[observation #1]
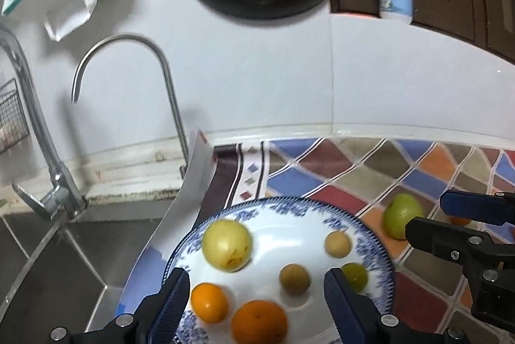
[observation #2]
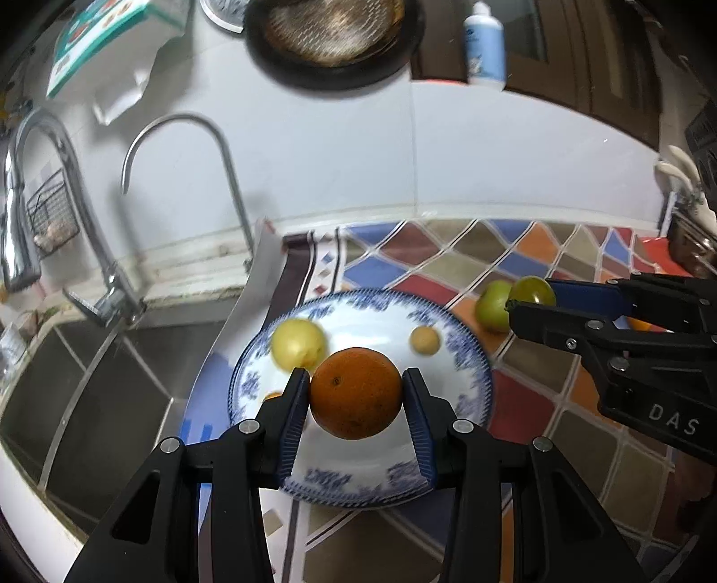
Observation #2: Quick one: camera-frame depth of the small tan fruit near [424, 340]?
22.6 cm

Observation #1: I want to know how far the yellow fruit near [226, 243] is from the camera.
21.3 cm

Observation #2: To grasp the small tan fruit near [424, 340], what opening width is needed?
2.8 cm

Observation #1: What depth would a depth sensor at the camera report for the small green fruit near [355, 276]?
19.1 cm

